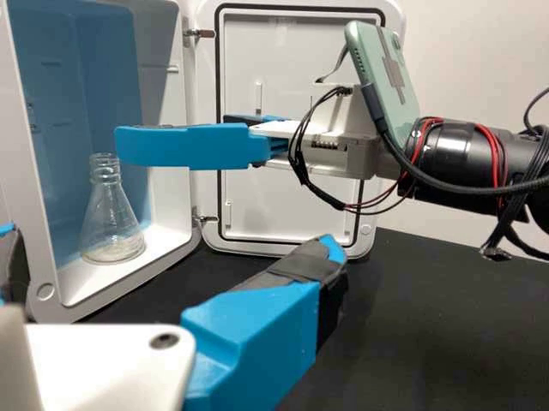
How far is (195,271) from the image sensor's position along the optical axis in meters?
0.55

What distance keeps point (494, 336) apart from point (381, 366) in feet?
0.50

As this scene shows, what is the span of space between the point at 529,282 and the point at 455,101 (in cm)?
29.8

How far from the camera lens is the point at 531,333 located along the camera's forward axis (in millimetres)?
452

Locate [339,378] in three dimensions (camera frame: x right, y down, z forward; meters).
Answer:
(0.065, 0.168, 0.377)

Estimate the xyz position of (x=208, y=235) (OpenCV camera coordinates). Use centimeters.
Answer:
(-10.0, 4.4, 59.2)

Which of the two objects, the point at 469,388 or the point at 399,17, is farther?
the point at 399,17

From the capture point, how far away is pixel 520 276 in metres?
0.57

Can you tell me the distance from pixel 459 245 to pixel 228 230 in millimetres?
395

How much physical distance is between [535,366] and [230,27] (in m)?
0.52

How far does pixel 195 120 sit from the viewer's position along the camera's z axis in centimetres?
53.2

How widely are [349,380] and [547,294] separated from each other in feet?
1.12

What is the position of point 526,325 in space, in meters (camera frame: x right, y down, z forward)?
(0.303, 0.142, 0.466)

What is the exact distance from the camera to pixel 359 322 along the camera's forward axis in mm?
459

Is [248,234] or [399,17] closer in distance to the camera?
[399,17]

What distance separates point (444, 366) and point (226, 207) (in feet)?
1.12

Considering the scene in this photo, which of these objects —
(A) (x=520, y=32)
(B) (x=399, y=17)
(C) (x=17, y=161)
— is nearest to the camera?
(C) (x=17, y=161)

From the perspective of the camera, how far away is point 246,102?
51.8cm

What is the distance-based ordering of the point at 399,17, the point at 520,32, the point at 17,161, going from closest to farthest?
the point at 17,161 → the point at 399,17 → the point at 520,32

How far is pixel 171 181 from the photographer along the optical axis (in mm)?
571

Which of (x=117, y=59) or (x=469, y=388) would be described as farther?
(x=117, y=59)

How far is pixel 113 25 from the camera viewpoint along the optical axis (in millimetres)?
531

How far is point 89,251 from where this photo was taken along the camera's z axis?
510 mm
